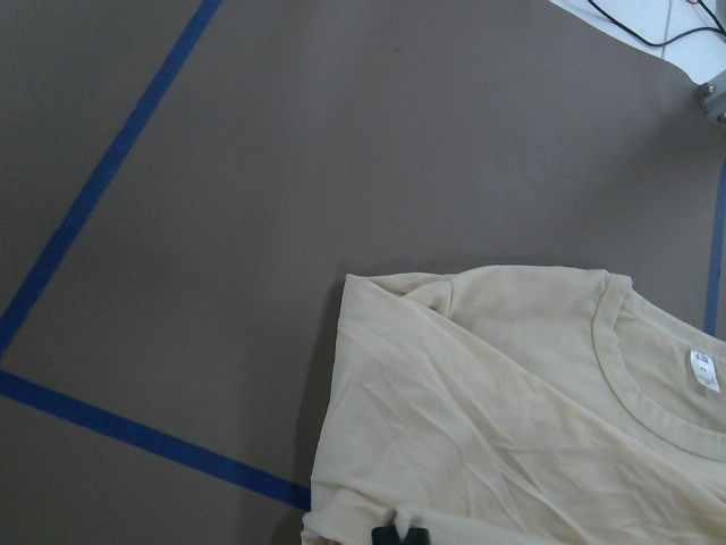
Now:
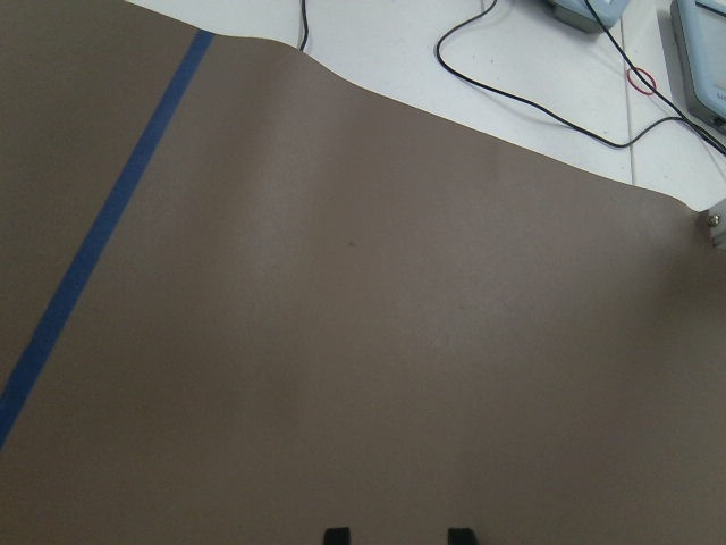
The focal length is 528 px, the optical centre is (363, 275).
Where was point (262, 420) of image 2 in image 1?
[315, 154]
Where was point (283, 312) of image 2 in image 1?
[338, 86]
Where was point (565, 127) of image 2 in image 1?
[605, 20]
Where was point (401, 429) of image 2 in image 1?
[415, 184]
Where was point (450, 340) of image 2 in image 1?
[464, 134]
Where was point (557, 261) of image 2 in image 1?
[563, 97]
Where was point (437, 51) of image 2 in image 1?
out of view
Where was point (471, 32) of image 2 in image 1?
out of view
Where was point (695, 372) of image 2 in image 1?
[661, 203]
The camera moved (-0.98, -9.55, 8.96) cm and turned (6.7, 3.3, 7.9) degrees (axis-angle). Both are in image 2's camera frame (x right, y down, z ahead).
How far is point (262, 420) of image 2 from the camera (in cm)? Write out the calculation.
In image 1: (315, 154)
Lens distortion: small
Corrected for the turn = (315, 154) rotated by (-6.7, -3.3, -7.9) degrees = (274, 226)
Parallax in y = 226 - 420 = -194 px
Pixels from centre = 226 - 275 = -49 px
Depth = (focal length * move down - pixels from centre * move ahead) / parallax = (528 * (-9.55) - (-49) * 8.96) / (-194) = (-5042.4 - (-439.04)) / (-194) = -4603.36 / (-194) = 23.7 cm
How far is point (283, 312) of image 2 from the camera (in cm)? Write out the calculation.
In image 1: (338, 86)
Lens distortion: small
Corrected for the turn = (338, 86) rotated by (-6.7, -3.3, -7.9) degrees = (288, 159)
Parallax in y = 159 - 312 = -153 px
Pixels from centre = 159 - 275 = -116 px
Depth = (focal length * move down - pixels from centre * move ahead) / parallax = (528 * (-9.55) - (-116) * 8.96) / (-153) = (-5042.4 - (-1039.36)) / (-153) = -4003.04 / (-153) = 26.2 cm
